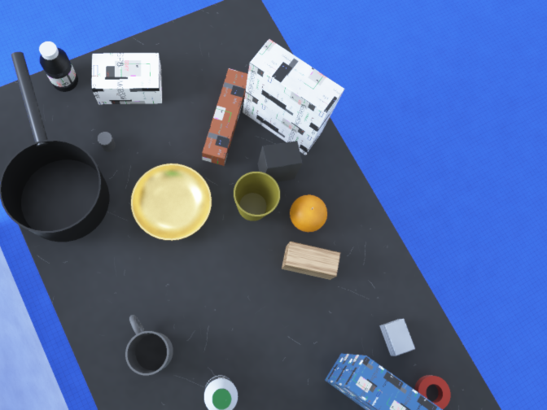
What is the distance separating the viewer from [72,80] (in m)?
1.008

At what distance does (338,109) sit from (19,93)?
45.00 inches

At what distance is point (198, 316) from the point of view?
3.111 ft

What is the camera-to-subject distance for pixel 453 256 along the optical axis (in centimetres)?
178.3

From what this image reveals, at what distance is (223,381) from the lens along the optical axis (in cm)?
82.7

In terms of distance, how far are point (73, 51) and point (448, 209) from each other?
1.440 metres

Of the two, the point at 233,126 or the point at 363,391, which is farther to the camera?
the point at 233,126

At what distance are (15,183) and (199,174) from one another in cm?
33.3

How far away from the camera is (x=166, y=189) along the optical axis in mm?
998

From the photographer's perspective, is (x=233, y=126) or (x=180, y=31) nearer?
(x=233, y=126)

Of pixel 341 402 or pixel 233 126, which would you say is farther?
pixel 233 126

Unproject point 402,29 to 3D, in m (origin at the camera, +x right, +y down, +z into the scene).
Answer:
(0.497, -0.677, 1.998)

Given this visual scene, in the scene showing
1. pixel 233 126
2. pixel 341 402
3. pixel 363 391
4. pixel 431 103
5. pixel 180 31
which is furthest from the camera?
pixel 431 103

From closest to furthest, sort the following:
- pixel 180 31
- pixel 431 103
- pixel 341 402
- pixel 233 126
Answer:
pixel 341 402 < pixel 233 126 < pixel 180 31 < pixel 431 103

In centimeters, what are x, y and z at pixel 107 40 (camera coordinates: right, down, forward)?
(-59.6, -59.3, 183.8)

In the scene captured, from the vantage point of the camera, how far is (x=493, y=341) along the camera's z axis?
1723 millimetres

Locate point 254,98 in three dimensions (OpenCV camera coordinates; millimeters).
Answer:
(-36, -203, 976)

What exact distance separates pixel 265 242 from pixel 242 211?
11.0 centimetres

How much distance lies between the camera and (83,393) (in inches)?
60.21

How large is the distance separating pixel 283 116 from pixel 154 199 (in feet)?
0.969

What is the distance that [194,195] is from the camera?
0.999 meters

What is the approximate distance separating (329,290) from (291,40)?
4.003 ft

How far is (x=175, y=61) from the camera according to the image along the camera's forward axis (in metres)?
1.076
